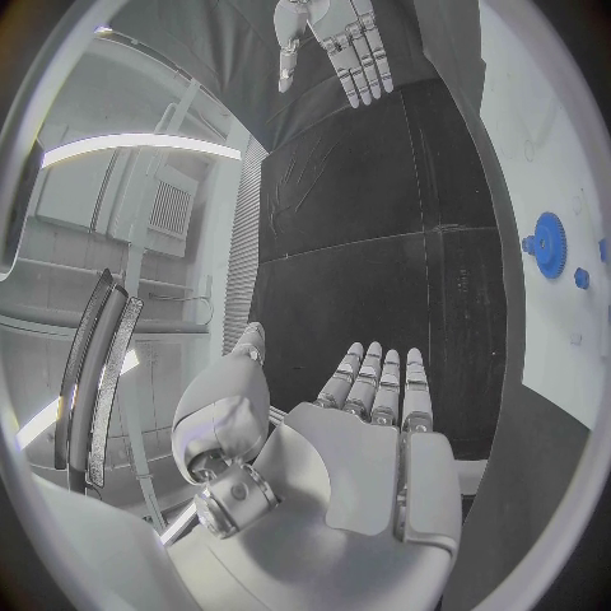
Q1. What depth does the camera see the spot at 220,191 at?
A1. 1.61 metres

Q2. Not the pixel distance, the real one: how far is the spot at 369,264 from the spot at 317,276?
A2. 0.26 metres

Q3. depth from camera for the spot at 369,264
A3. 0.71 metres

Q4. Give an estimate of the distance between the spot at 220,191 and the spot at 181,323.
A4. 1.19 metres

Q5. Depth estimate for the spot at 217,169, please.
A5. 1.78 metres

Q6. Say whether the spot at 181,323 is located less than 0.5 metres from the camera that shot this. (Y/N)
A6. N

